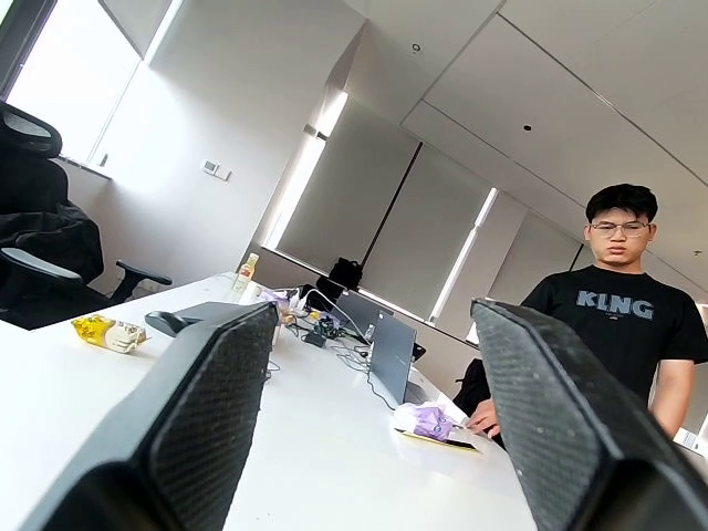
(1) Estimate depth: the spot at pixel (394, 486). Give it in centimeters.
Solution: ~55.4 cm.
(2) Say the depth of the spot at pixel (253, 392). Give it in centimeters.
Solution: ~8.6 cm.
(3) Judging from the image, how far is the spot at pixel (384, 396) from the spot at pixel (371, 457) in centimeters?
Solution: ~42.0 cm.
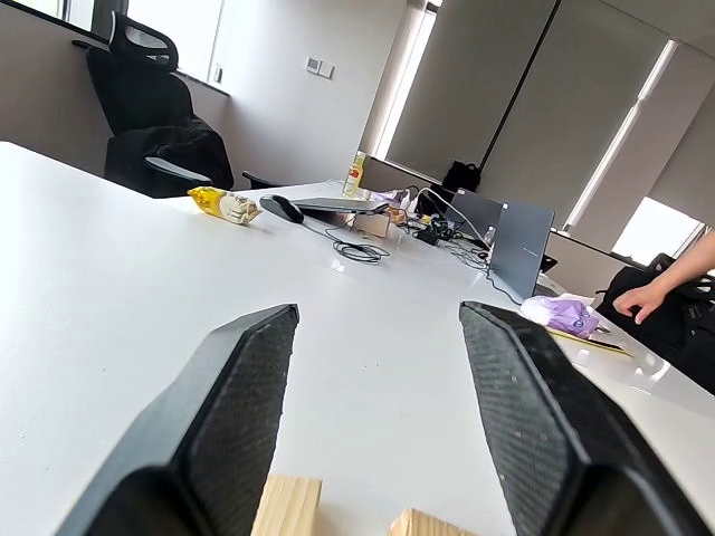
(4) Estimate depth: the spot at pixel (501, 242). Give it in centimeters.
Solution: ~108.6 cm.
(5) Say the depth of the spot at pixel (274, 513). Give it in centimeters.
Solution: ~15.1 cm.
(6) Judging from the image, how far is the spot at pixel (360, 390) from the spot at pixel (403, 394) in centimeters?
Solution: ~4.4 cm.
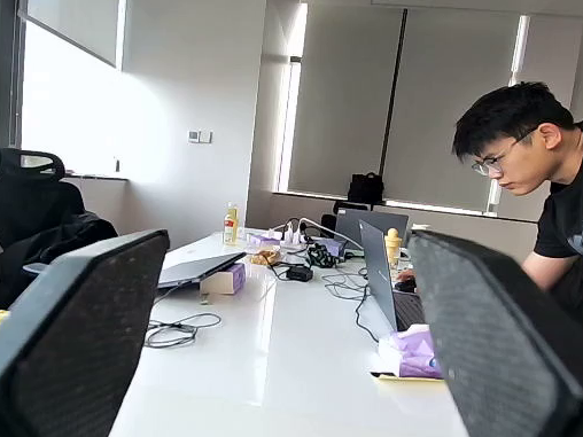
(7) Estimate depth: the spot at pixel (179, 432). Give it in centimeters.
Solution: ~42.4 cm.
(8) Say the depth of the spot at pixel (389, 337). Give it in centimeters.
Solution: ~65.2 cm.
(9) Judging from the image, how far is the spot at pixel (28, 6) from the spot at pixel (99, 412) in centimeters?
Solution: ~231.0 cm.
